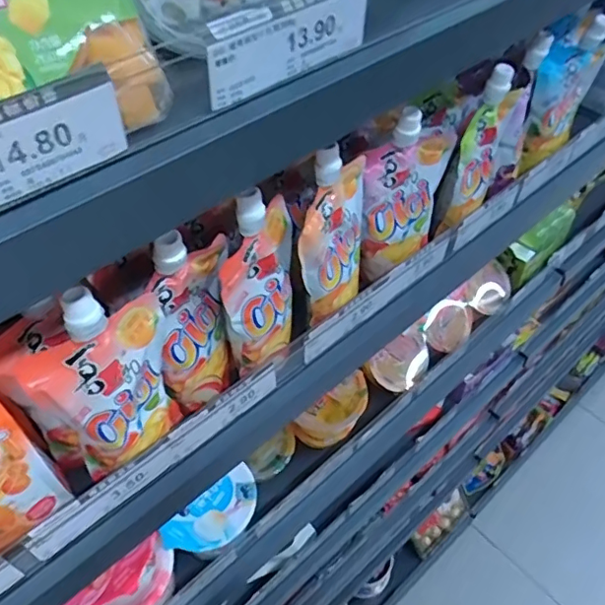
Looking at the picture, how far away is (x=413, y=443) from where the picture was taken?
0.93 m

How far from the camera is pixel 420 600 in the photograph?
1.57 m

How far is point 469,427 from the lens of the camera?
46.95 inches

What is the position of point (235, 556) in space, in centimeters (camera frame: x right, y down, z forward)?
(-7.4, 27.9, 61.6)

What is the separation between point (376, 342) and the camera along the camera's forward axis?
53.6 centimetres

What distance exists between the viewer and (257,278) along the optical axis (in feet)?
1.28

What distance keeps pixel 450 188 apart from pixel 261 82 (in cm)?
27.5

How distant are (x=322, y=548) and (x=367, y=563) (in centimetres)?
42.8

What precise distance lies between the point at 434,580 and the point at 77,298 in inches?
62.60

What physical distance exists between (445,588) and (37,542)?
1560 millimetres

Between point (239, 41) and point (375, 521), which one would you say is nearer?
point (239, 41)

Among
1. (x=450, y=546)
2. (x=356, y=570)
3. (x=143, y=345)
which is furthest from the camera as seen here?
(x=450, y=546)

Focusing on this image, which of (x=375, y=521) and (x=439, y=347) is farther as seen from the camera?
(x=375, y=521)

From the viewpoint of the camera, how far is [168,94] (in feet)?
0.81

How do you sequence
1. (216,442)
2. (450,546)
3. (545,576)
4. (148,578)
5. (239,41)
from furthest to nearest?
(545,576)
(450,546)
(148,578)
(216,442)
(239,41)

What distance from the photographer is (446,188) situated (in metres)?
0.50

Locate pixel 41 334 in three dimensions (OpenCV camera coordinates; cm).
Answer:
(-15.6, 1.9, 33.5)

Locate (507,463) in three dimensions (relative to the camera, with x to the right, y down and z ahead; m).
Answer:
(0.616, 0.483, 1.679)

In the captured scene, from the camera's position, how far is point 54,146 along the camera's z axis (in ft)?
0.71

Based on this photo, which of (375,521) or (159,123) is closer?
(159,123)

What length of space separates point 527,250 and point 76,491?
675 mm

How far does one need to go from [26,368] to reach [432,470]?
38.07 inches

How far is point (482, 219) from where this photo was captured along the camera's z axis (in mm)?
565
